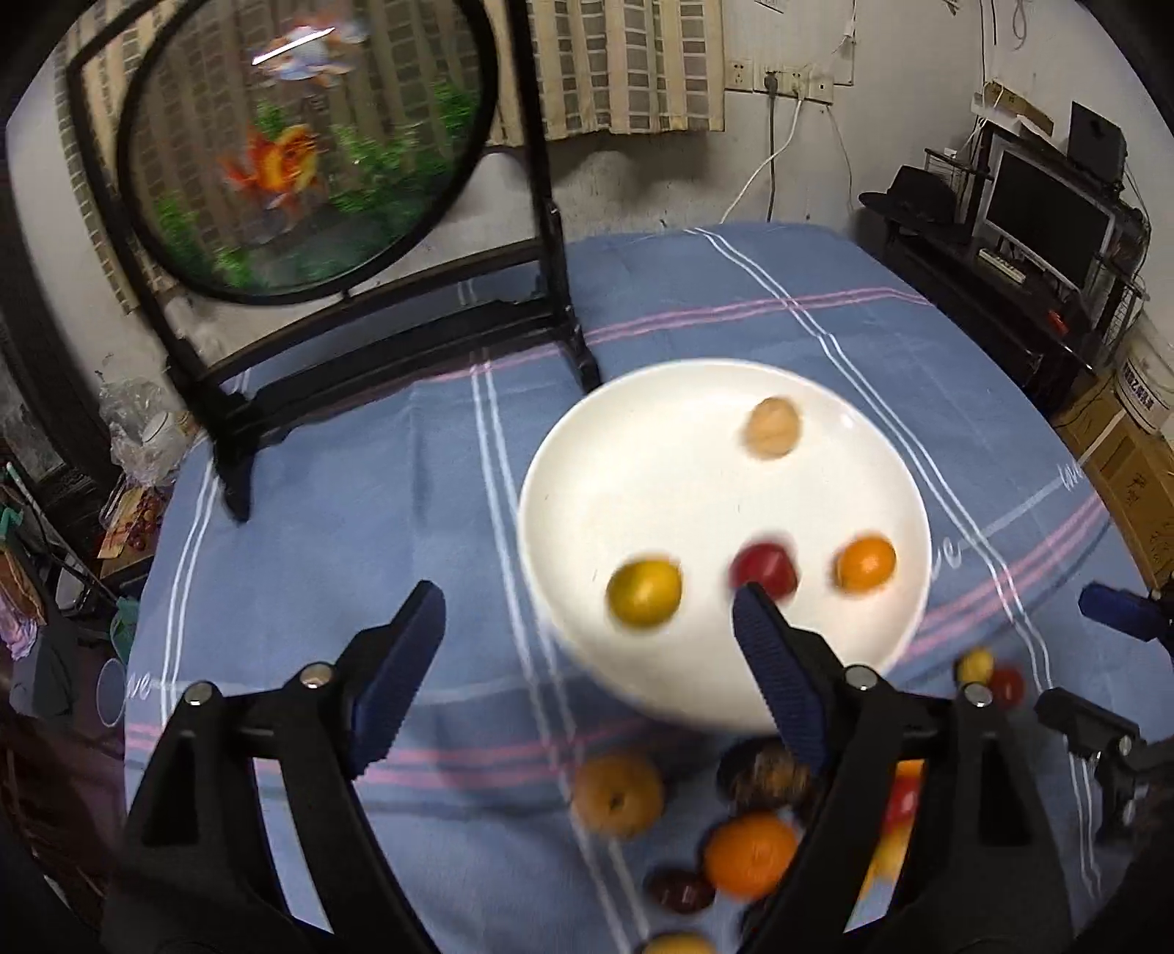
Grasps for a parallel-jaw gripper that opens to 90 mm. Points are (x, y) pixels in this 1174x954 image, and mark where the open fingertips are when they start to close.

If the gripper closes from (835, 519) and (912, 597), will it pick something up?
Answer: No

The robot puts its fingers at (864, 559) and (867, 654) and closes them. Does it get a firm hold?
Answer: No

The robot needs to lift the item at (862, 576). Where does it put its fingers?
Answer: [[848, 535], [867, 615]]

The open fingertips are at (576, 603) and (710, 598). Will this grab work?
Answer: Yes

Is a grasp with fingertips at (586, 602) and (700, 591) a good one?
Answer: Yes

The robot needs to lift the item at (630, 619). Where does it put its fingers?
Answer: [[588, 602], [698, 606]]

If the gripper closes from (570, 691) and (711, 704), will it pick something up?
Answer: No

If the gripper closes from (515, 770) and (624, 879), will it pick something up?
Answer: No

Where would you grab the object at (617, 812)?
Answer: [[555, 776], [683, 809]]

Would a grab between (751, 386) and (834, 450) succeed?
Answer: No

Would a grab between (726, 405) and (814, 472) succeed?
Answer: Yes

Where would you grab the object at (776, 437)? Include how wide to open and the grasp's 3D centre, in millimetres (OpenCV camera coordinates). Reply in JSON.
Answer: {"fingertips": [[732, 421], [812, 450]], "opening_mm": 61, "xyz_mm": [131, -21, 298]}

